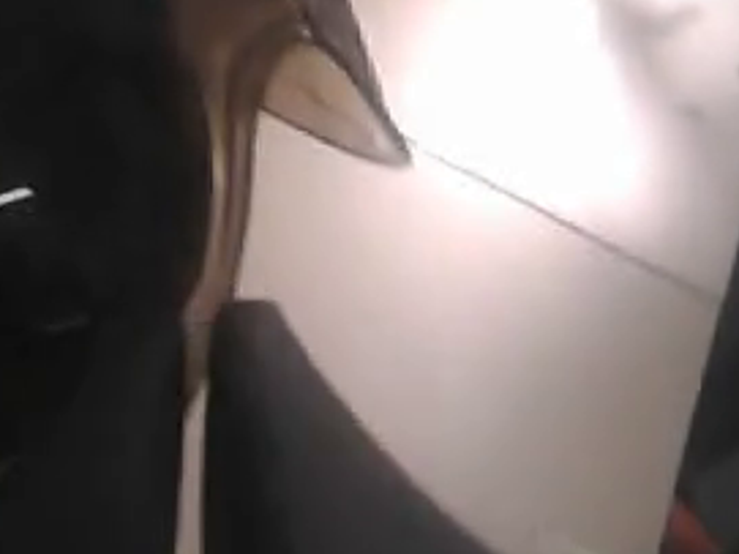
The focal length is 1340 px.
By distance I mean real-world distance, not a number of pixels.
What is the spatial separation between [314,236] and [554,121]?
0.292 metres

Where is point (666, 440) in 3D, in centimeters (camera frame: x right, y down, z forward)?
(15.7, 8.5, 76.6)

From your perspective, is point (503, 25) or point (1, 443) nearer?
point (1, 443)

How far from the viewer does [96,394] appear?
97mm

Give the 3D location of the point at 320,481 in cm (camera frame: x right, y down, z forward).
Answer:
(-0.3, 1.3, 8.6)

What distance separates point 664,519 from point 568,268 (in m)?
0.197

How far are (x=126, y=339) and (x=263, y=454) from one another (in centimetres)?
1.9

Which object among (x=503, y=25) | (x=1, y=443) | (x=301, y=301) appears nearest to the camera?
(x=1, y=443)

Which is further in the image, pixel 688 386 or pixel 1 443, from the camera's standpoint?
pixel 688 386

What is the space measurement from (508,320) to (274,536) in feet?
2.366

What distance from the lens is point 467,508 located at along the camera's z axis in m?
0.671

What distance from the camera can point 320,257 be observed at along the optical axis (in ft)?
2.588

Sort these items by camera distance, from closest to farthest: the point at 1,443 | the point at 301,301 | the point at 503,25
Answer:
the point at 1,443 → the point at 301,301 → the point at 503,25

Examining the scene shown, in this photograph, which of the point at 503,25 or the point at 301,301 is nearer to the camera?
the point at 301,301

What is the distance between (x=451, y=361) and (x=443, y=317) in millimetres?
36

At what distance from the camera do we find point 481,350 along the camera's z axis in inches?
30.36

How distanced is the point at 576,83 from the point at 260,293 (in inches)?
17.50

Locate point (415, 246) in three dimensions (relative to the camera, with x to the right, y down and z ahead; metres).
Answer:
(0.028, -0.018, 0.830)

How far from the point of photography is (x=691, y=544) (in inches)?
27.95

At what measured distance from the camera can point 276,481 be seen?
8.7 centimetres

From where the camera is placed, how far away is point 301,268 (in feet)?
2.546

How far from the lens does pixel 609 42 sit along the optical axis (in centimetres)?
117.9

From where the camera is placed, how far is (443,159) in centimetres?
92.6
